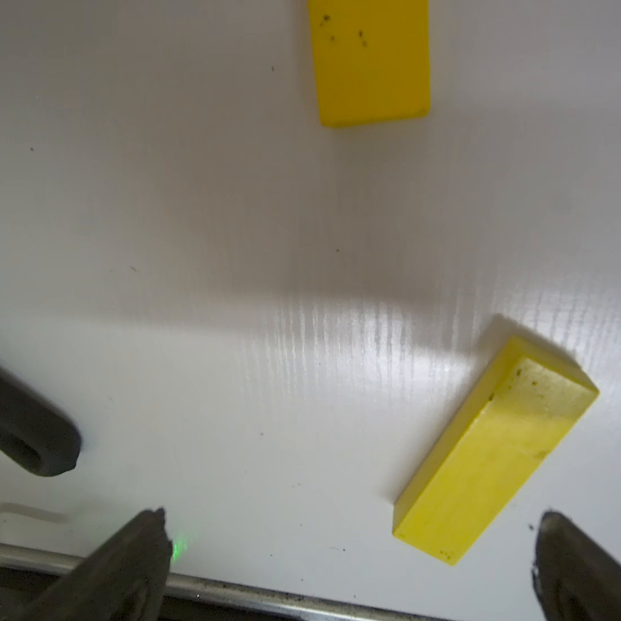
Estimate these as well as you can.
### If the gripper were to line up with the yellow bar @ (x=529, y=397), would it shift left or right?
right

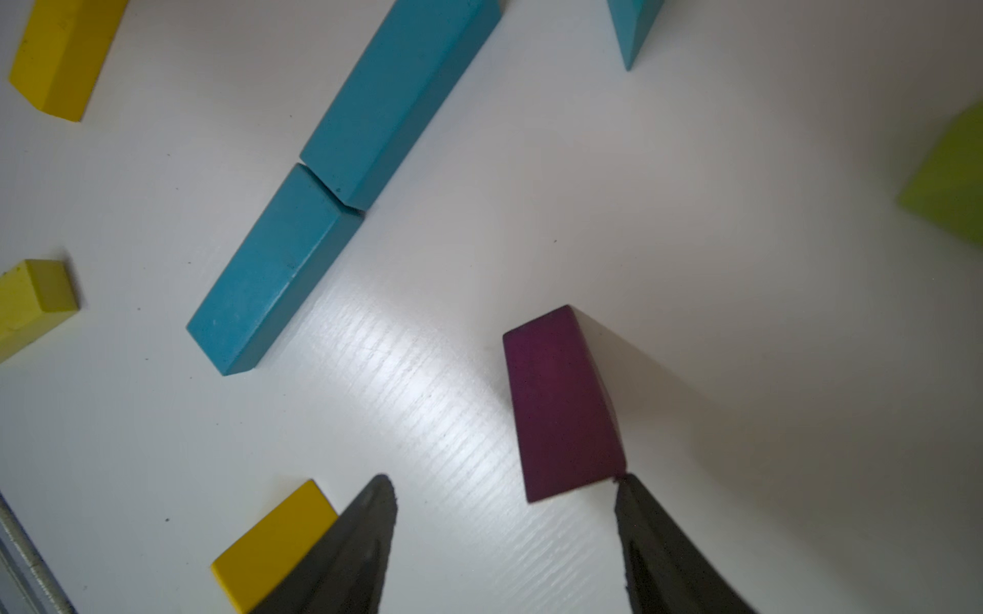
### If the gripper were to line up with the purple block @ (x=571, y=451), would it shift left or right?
right

